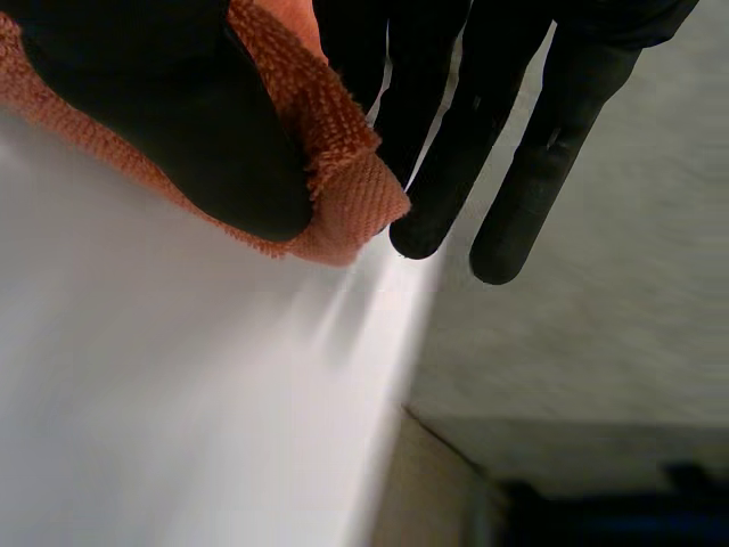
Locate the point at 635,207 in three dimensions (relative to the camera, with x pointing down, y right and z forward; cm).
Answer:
(-9.6, 42.4, 68.8)

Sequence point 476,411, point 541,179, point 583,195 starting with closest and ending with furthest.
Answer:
point 541,179 < point 583,195 < point 476,411

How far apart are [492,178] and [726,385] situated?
2.088 ft

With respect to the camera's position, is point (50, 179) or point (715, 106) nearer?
point (50, 179)

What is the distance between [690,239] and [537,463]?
82.6cm

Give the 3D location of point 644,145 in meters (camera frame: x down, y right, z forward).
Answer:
(-0.175, 0.399, 0.625)

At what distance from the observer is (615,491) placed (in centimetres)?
123.6

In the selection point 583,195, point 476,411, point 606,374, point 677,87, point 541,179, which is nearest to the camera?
point 541,179

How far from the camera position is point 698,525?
119.1 cm

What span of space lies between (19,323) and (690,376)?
42.57 inches

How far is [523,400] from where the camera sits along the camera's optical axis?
42.93 inches

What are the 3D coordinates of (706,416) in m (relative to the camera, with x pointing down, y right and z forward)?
(0.309, 0.729, 0.935)

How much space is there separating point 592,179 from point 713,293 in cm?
30.2

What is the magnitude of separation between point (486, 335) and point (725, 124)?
556 millimetres

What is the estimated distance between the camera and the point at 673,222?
2.247ft

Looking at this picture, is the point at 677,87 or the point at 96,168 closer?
the point at 96,168

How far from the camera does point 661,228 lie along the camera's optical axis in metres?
0.696

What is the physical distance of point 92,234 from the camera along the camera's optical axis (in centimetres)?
13.1

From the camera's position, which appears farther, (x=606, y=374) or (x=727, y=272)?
(x=606, y=374)

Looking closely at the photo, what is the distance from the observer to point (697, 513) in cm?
117.0

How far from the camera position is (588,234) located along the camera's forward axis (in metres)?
0.742

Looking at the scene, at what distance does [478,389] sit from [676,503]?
63.7 centimetres

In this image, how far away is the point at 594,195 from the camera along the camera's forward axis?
69.4 cm
